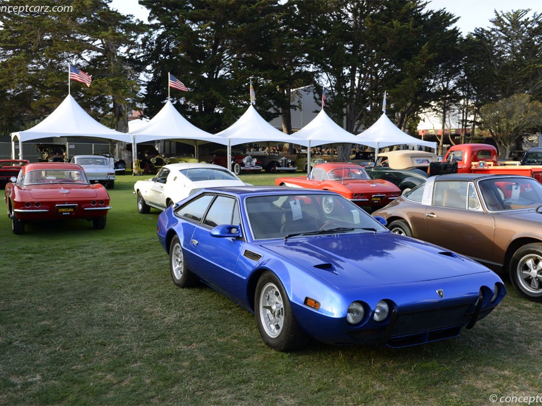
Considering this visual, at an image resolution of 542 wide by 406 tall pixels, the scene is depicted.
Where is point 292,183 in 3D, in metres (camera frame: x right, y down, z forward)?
(0.59, -0.53, 13.31)

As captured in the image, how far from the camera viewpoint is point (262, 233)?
14.8 feet

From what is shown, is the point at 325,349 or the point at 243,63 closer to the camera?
the point at 325,349

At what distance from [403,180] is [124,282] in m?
11.4

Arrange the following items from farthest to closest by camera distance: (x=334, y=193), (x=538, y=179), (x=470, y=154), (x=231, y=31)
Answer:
(x=231, y=31) > (x=470, y=154) > (x=538, y=179) > (x=334, y=193)

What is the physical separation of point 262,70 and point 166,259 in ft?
121

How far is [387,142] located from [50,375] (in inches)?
1018

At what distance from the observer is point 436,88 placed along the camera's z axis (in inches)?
1767

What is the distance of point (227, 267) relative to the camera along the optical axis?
4.51 metres

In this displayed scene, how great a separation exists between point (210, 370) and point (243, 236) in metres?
1.30

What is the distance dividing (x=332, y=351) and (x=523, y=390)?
4.55 ft

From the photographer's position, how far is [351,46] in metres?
42.1

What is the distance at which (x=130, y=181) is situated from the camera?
79.4ft

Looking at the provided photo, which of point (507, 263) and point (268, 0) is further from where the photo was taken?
point (268, 0)

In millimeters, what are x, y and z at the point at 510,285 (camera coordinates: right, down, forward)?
(2993, 1025, 5952)

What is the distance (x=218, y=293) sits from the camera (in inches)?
218

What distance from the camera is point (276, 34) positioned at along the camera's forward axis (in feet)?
135

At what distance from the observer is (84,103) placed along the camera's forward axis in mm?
38864

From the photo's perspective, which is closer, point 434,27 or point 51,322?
point 51,322

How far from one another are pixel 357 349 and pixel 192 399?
1.44 m

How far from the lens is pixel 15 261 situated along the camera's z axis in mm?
7039

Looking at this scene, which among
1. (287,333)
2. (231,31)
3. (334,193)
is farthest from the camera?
(231,31)

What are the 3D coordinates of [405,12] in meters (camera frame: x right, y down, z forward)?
(11.47, -16.28, 40.85)
